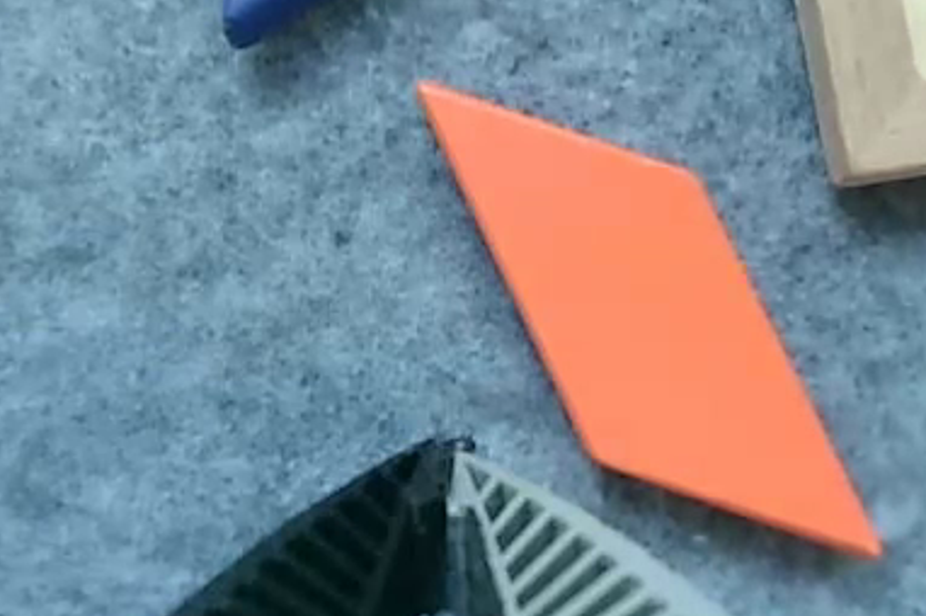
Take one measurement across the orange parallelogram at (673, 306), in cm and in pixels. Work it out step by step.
Actual span ≈ 2.5 cm
Edge pixels: (545, 370), (745, 271)
Span in the image = √((745 - 545)² + (370 - 271)²) = 223 px
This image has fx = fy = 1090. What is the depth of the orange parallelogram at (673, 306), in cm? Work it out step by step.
Depth = focal length × actual span / span in the image = 1090 × 2.5 / 223 = 12.2 cm
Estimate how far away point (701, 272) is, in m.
0.123
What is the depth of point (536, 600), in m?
0.098
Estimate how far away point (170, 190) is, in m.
0.135
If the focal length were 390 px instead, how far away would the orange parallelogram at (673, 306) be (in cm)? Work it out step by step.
Depth = focal length × actual span / span in the image = 390 × 2.5 / 223 = 4.4 cm
